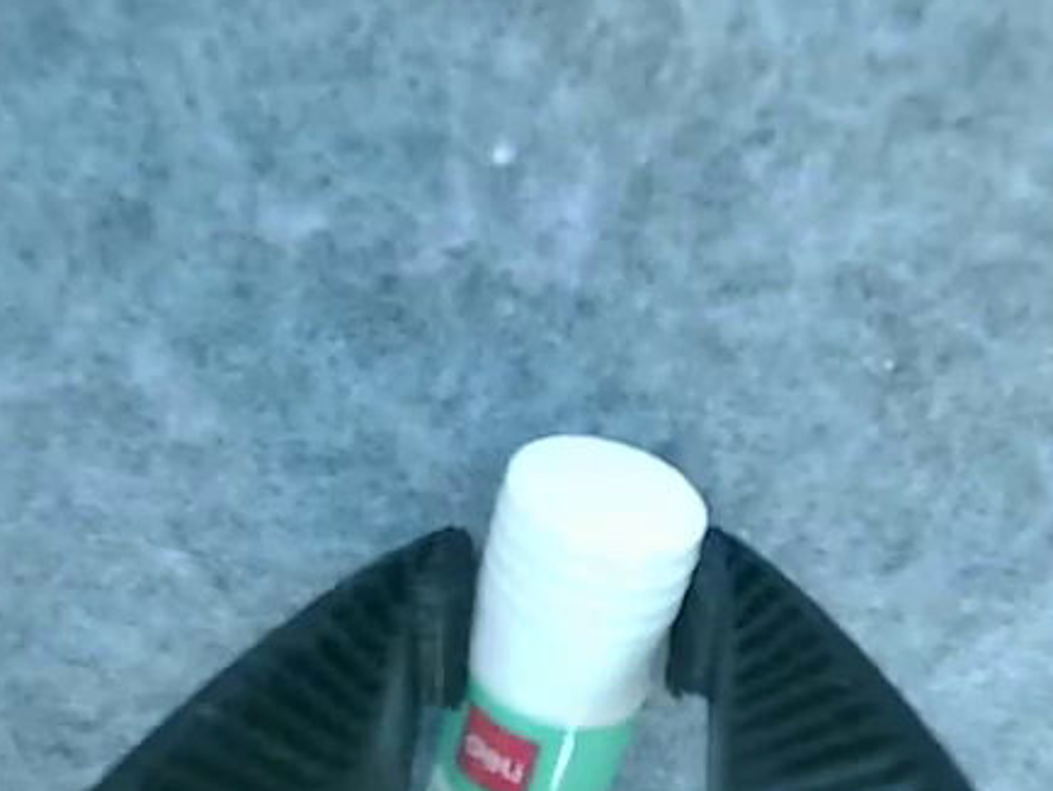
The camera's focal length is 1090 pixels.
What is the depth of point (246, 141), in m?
0.119
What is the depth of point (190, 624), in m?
0.143
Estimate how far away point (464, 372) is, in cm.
12.8
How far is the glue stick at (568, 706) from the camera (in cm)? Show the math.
True span ≈ 1.8 cm
Endpoints: (468, 681), (633, 723)
Span in pixels = √((633 − 468)² + (723 − 681)²) = 170 px
Depth = focal length × true span ÷ span in pixels = 1090 × 1.8 ÷ 170 = 11.5 cm
